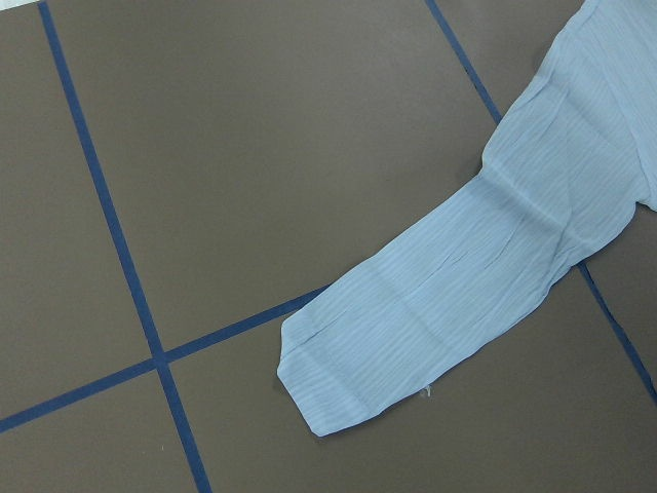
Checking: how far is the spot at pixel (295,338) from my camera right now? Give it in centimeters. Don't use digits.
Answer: Forty-two centimetres
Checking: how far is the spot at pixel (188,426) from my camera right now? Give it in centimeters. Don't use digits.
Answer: Forty centimetres
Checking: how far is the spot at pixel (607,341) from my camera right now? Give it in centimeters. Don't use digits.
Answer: Forty-five centimetres
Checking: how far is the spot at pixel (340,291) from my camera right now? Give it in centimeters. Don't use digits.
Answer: Forty-four centimetres
